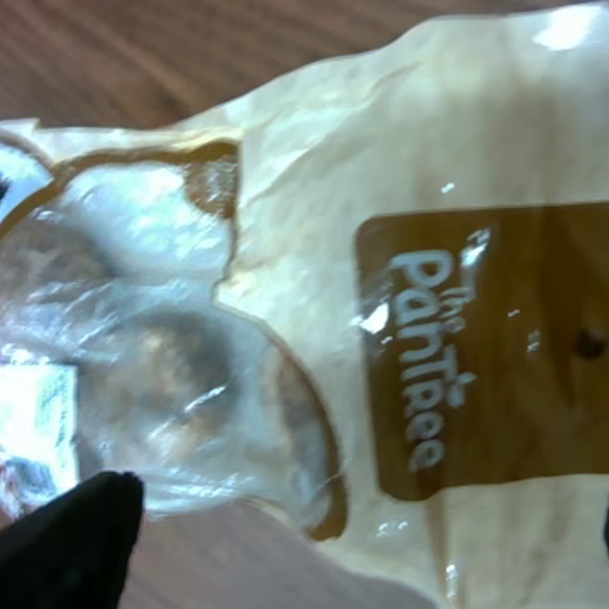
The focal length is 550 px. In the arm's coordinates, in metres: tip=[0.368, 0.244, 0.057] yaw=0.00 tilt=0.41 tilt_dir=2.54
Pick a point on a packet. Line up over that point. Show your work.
Packet: at (200, 312)
Going straight down, the gripper lands at: (434, 410)
Gap right in the image ≈ -0.067 m
Gap up in the image ≈ 0.020 m
Image right, in the arm's axes = (cos(yaw), sin(yaw)) = (cos(0.00), sin(0.00)) = (1.000, 0.000)
Image up, in the arm's axes = (-sin(yaw), cos(yaw)) = (0.000, 1.000)
Move = gap right * image right + gap up * image up = -0.067 * (1.000, 0.000) + 0.020 * (0.000, 1.000) = (-0.067, 0.020) m
New position = tip + move = (0.368, 0.244) + (-0.067, 0.020) = (0.301, 0.264) m
Distance to move = sqrt((-0.067)^2 + 0.020^2) = 0.070 m
Already lined up (within 0.02 m)? 0.070 >= 0.02, so no
